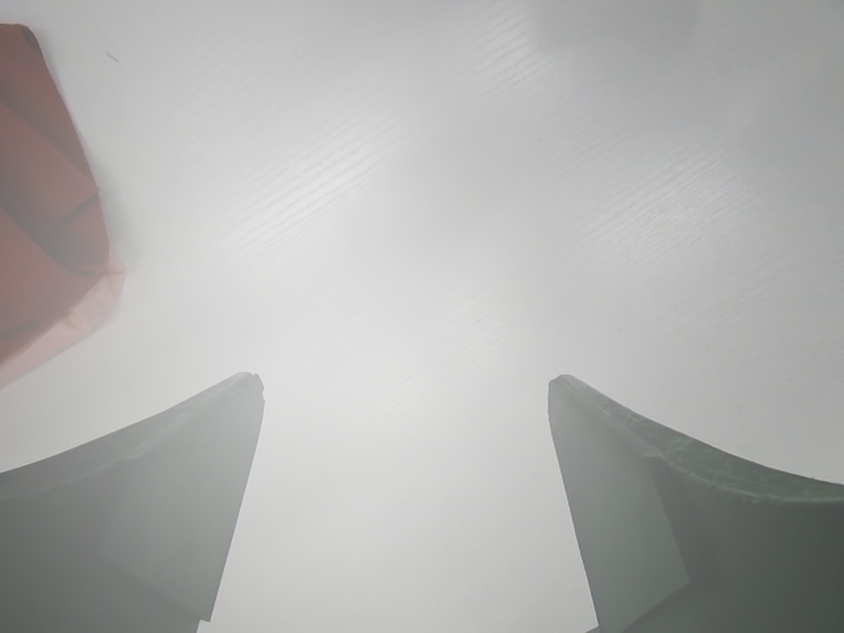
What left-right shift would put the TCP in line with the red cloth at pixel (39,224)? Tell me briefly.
0.175 meters to the left.
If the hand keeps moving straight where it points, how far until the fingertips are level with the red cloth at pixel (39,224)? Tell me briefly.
0.106 meters more.
